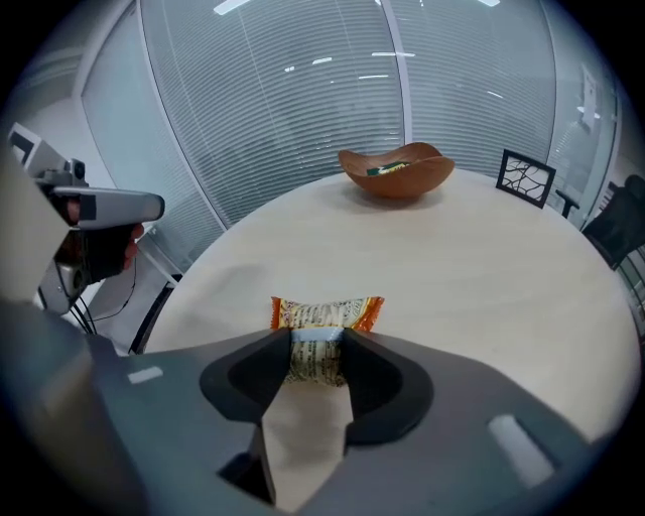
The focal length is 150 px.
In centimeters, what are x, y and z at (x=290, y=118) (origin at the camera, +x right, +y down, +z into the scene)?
(-12.9, -56.5, 49.2)

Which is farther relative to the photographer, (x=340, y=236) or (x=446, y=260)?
(x=340, y=236)

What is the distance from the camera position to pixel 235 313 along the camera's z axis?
17.1 cm

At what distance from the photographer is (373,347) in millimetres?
75

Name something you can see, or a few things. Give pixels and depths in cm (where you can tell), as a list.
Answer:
- brown wooden bowl (403,178): 20.2 cm
- small black frame stand (526,176)

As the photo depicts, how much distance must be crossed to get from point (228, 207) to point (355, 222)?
2.900ft

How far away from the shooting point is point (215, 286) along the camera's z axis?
0.215 m

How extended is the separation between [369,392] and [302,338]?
2.26 inches

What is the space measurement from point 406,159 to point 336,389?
1.535 feet

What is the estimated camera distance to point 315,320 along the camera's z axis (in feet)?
0.364

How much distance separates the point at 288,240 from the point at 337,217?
100 mm

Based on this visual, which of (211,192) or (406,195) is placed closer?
(406,195)

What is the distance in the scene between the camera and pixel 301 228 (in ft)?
0.918

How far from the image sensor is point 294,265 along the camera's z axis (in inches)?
8.30

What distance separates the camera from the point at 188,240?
104.0 centimetres

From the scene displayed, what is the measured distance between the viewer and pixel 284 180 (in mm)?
694

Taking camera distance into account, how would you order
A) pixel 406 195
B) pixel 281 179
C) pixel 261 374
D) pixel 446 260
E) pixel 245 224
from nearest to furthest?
pixel 261 374
pixel 446 260
pixel 406 195
pixel 245 224
pixel 281 179

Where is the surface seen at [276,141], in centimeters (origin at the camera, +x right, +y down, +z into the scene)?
(-20.0, -50.3, 56.2)
